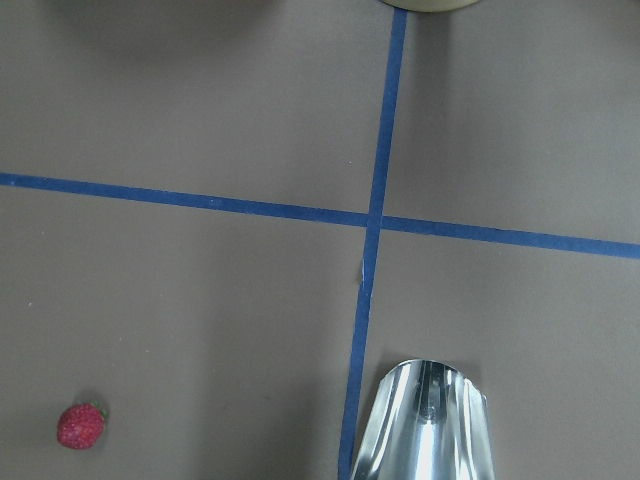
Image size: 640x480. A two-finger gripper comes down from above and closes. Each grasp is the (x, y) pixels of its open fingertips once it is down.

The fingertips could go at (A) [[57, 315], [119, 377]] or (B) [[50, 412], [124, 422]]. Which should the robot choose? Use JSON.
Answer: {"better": "B", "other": "misses"}

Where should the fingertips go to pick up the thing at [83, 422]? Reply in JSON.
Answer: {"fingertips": [[70, 390], [103, 454]]}

